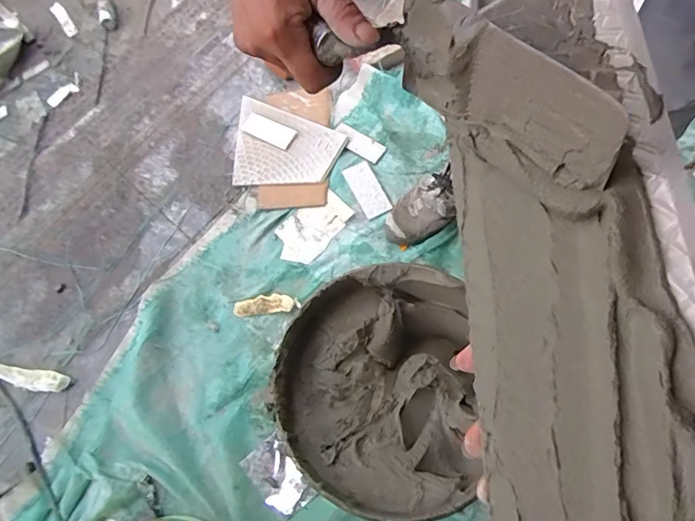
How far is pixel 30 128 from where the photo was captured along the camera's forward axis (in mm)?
1988

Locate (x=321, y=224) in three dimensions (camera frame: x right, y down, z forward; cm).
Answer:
(-5.8, -8.3, 108.0)

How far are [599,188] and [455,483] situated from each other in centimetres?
43.5

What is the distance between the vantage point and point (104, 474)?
2.933ft

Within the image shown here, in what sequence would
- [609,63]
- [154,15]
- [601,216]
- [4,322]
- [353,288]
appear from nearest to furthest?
[601,216] < [609,63] < [353,288] < [4,322] < [154,15]

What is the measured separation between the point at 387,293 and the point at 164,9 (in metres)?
2.239

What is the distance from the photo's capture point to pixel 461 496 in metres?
0.544

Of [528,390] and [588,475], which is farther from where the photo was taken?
[528,390]

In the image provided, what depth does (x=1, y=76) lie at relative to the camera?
77.91 inches

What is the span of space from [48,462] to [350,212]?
0.776 metres

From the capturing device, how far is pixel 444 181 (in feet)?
3.184

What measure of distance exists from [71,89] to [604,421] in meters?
2.355

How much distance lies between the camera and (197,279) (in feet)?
3.447

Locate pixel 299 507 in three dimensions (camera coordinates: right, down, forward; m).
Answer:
(-0.086, 0.448, 0.861)

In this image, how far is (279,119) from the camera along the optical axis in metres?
1.203

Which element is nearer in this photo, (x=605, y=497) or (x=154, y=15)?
(x=605, y=497)

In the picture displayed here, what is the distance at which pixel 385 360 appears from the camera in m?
0.671

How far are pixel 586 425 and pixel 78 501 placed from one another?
970 mm

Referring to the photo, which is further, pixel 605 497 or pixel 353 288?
pixel 353 288

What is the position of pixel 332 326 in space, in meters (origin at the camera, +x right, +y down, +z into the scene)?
(-0.021, 0.093, 0.666)

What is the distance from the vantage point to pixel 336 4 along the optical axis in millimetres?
324

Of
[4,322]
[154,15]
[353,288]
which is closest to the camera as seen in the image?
[353,288]

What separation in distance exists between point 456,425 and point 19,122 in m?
2.166
